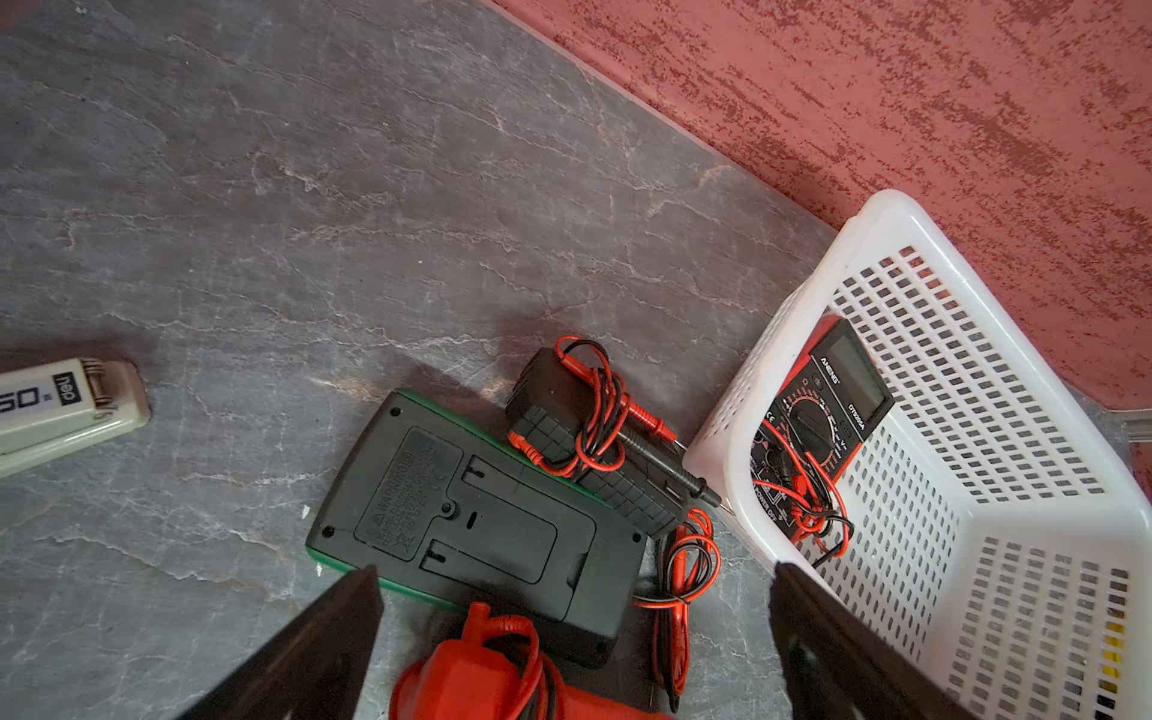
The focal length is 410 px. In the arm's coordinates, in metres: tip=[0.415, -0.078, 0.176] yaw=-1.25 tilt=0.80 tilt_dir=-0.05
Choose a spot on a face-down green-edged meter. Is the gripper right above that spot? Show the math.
Face-down green-edged meter: pixel (481, 517)
Where the gripper would land: (484, 524)
Gap right in the image: about -0.002 m
Gap up in the image: about 0.003 m
Image right, in the arm's axes = (cos(yaw), sin(yaw)) = (cos(-1.25), sin(-1.25)) = (0.315, -0.949)
Image up, in the arm's axes = (-sin(yaw), cos(yaw)) = (0.949, 0.315)
Move = gap right * image right + gap up * image up = -0.002 * (0.315, -0.949) + 0.003 * (0.949, 0.315) = (0.002, 0.003) m
Goal = tip + move = (0.415, -0.078) + (0.002, 0.003) = (0.417, -0.075) m
Distance to move = sqrt(0.002^2 + 0.003^2) = 0.004 m
Lined up (within 0.02 m)? 0.004 < 0.02, so yes
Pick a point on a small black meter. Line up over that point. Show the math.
Small black meter: pixel (538, 388)
Where the gripper would land: (484, 524)
Gap right in the image: about 0.020 m
Gap up in the image: about 0.064 m
Image right, in the arm's axes = (cos(yaw), sin(yaw)) = (cos(-1.25), sin(-1.25)) = (0.315, -0.949)
Image up, in the arm's axes = (-sin(yaw), cos(yaw)) = (0.949, 0.315)
Move = gap right * image right + gap up * image up = 0.020 * (0.315, -0.949) + 0.064 * (0.949, 0.315) = (0.067, 0.001) m
Goal = tip + move = (0.415, -0.078) + (0.067, 0.001) = (0.482, -0.077) m
Distance to move = sqrt(0.067^2 + 0.001^2) = 0.067 m
Lined up already (within 0.02 m)? 0.067 >= 0.02, so no
